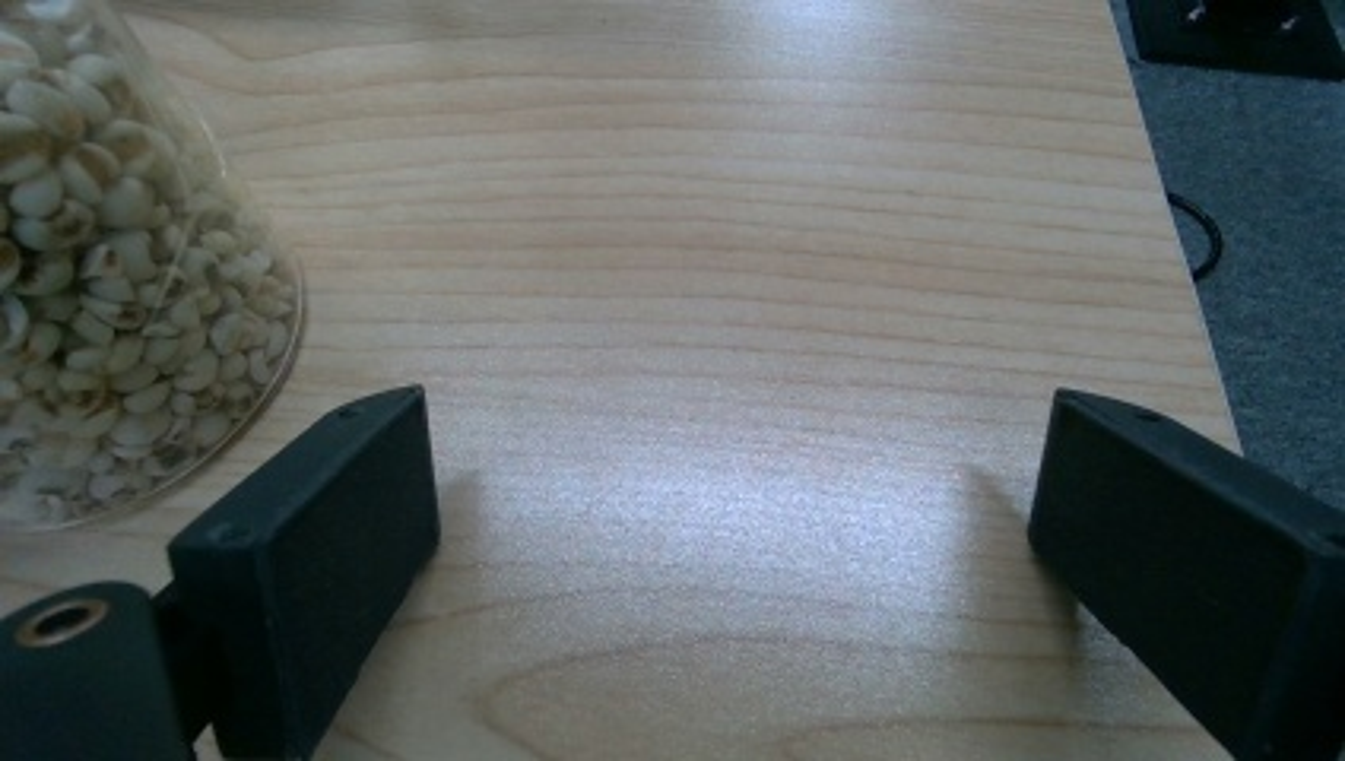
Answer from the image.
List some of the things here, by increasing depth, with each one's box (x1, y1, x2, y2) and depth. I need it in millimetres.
- white bean: [10, 168, 63, 219], 72 mm
- white bean: [57, 143, 121, 206], 76 mm
- white bean: [98, 178, 155, 228], 80 mm
- white bean: [105, 333, 146, 374], 85 mm
- clear plastic jar: [0, 0, 301, 530], 85 mm
- white bean: [111, 365, 159, 393], 88 mm
- white bean: [124, 380, 171, 415], 90 mm
- white bean: [108, 409, 171, 447], 91 mm
- white bean: [174, 352, 219, 393], 95 mm

